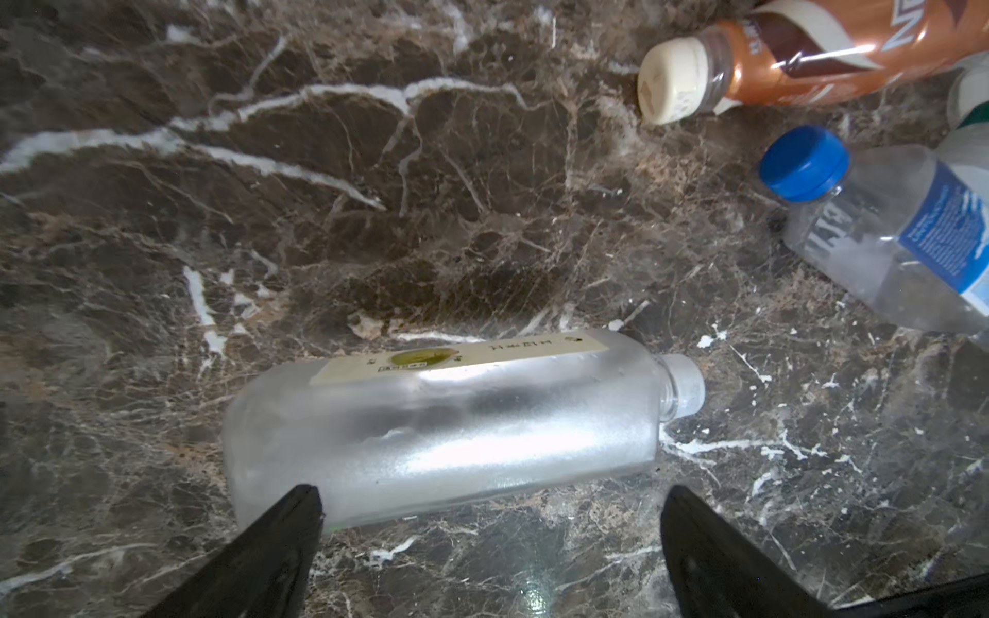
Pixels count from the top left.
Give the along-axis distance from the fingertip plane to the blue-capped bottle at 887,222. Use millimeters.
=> about 101 millimeters
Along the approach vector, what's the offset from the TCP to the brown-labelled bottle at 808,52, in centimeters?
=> about 11.9 centimeters
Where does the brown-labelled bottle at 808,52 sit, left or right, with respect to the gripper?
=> right
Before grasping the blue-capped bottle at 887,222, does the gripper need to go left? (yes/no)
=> no
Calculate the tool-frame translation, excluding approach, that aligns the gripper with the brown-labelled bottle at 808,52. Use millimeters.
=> right: 142 millimeters / up: 114 millimeters
